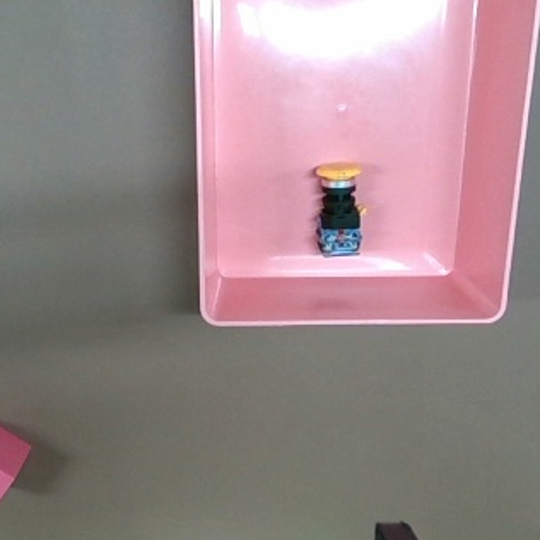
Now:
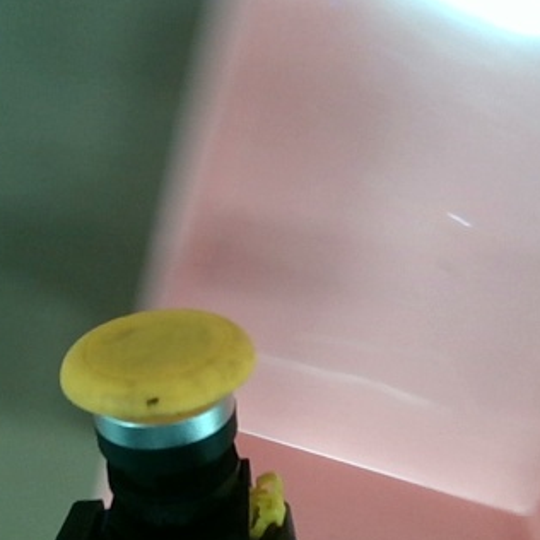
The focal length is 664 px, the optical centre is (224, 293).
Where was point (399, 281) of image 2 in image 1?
[321, 152]
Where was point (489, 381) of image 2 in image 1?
[393, 194]
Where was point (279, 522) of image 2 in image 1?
on the gripper
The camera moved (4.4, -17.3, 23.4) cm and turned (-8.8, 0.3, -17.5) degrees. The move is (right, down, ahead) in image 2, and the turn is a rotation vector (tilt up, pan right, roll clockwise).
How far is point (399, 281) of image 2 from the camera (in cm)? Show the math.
Same point in image 1: (321, 152)
Lens distortion: small
With the camera's turn undone = (321, 152) rotated by (8.8, -0.3, 17.5) degrees = (377, 80)
Shift in y = 80 - 281 = -201 px
Pixels from centre = 80 - 293 = -213 px
Depth = (focal length * move down - pixels from centre * move ahead) / shift = (664 * (-17.3) - (-213) * 23.4) / (-201) = (-11487.2 - (-4984.2)) / (-201) = -6503 / (-201) = 32.4 cm
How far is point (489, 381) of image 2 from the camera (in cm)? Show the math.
Same point in image 1: (393, 194)
Lens distortion: small
With the camera's turn undone = (393, 194) rotated by (8.8, -0.3, 17.5) degrees = (432, 146)
Shift in y = 146 - 381 = -235 px
Pixels from centre = 146 - 293 = -147 px
Depth = (focal length * move down - pixels from centre * move ahead) / shift = (664 * (-17.3) - (-147) * 23.4) / (-235) = (-11487.2 - (-3439.8)) / (-235) = -8047.4 / (-235) = 34.2 cm
